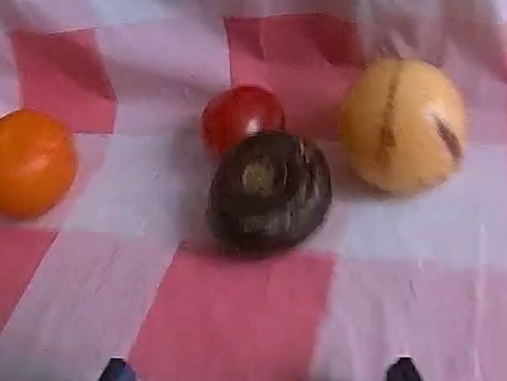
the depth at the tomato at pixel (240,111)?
18.6cm
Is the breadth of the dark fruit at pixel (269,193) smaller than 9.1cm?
yes
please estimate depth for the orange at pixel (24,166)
19.1cm
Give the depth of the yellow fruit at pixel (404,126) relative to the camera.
15.1cm
